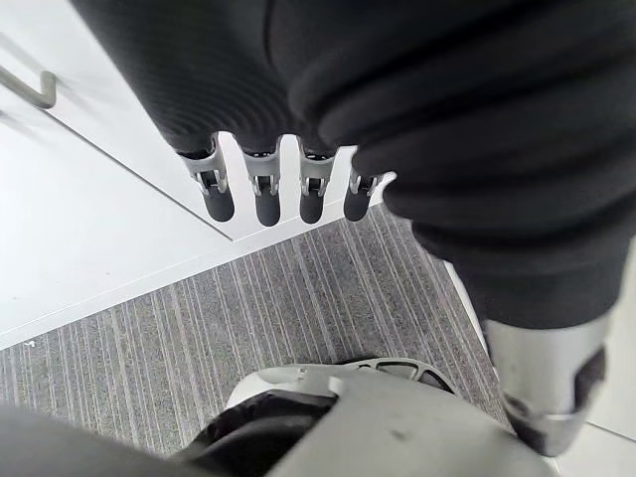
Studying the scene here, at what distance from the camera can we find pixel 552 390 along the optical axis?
6.3 centimetres

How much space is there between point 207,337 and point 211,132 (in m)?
0.594

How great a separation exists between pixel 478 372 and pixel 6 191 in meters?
0.666

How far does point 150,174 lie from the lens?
1.034 feet

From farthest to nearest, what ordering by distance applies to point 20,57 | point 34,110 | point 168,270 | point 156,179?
point 168,270 > point 156,179 > point 34,110 > point 20,57

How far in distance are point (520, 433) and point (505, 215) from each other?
0.179ft

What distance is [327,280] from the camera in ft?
1.930

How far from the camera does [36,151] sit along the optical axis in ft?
0.787

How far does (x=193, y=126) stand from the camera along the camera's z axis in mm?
86

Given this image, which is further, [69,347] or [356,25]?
[69,347]

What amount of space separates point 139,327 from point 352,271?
18.14 inches

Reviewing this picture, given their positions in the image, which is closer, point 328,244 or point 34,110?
point 34,110

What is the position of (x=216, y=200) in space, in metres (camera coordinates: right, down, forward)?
(-0.057, -0.024, 0.155)

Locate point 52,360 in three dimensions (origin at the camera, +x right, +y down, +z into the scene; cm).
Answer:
(-59.3, 24.3, 64.6)

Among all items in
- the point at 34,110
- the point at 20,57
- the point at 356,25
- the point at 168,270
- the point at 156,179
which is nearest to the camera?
the point at 356,25

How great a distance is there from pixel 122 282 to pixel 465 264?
63.9 cm

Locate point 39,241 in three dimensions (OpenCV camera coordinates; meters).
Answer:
(-0.349, -0.007, 0.363)

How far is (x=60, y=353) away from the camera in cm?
64.7

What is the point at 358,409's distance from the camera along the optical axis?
0.201 ft

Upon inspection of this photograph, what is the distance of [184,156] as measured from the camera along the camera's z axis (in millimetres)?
114

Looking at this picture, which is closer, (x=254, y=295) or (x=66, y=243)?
(x=66, y=243)

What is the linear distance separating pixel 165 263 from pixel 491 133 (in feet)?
1.933

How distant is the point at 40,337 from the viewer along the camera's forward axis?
660 mm
